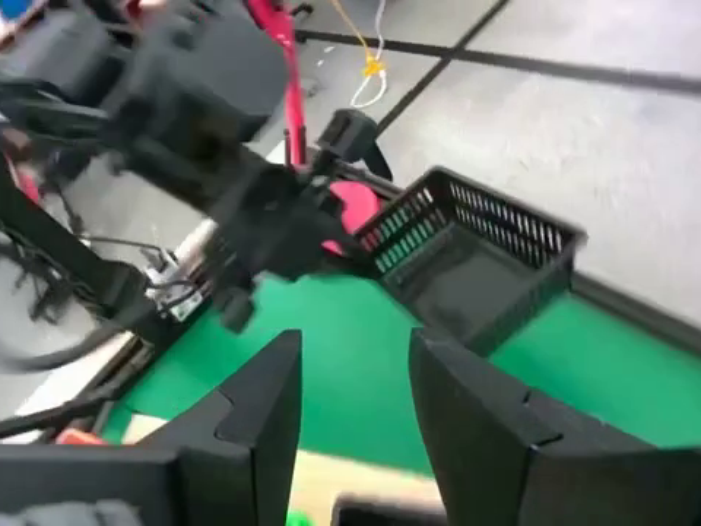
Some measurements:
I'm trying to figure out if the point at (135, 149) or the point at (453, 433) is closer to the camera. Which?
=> The point at (453, 433)
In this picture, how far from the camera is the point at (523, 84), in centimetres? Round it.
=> Approximately 194 centimetres
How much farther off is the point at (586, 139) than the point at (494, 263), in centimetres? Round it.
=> Approximately 115 centimetres
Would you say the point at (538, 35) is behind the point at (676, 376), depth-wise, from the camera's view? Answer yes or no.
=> Yes
